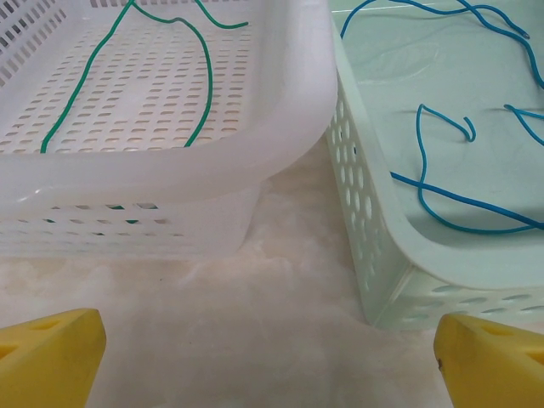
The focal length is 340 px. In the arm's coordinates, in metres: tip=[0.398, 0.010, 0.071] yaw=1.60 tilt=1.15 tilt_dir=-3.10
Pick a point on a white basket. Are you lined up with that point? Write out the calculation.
White basket: pixel (170, 183)
Spot straight below the gripper: (272, 378)
Error right in the image ≈ -0.024 m
Error up in the image ≈ 0.025 m
Image right, in the arm's axes = (cos(yaw), sin(yaw)) = (cos(1.60), sin(1.60)) = (-0.029, 1.000)
Image up, in the arm's axes = (-sin(yaw), cos(yaw)) = (-1.000, -0.029)
Move = error right × image right + error up × image up = -0.024 × (-0.029, 1.000) + 0.025 × (-1.000, -0.029) = (-0.024, -0.025) m
Target = tip + move = (0.398, 0.010) + (-0.024, -0.025) = (0.374, -0.015) m
Length of the move = √((-0.024)² + (-0.025)²) = 0.035 m
Lined up (within 0.02 m)? 0.035 ≥ 0.02, so no
